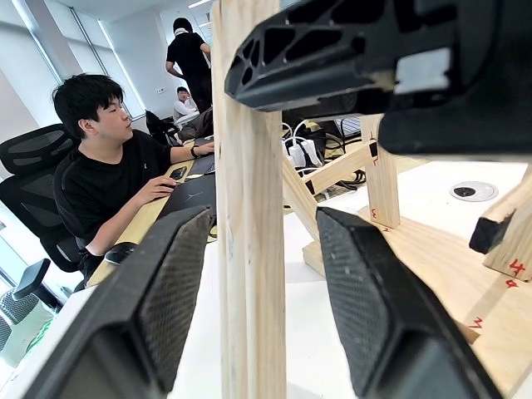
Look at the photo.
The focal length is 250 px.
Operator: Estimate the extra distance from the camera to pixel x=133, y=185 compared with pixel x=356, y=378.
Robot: About 0.949 meters.
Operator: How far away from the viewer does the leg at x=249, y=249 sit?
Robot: It's about 0.104 meters away.
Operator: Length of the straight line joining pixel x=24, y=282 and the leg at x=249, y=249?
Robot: Looks like 1.273 meters.
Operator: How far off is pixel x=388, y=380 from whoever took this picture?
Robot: Approximately 0.055 meters.
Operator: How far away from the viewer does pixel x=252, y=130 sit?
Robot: That's 0.111 meters.
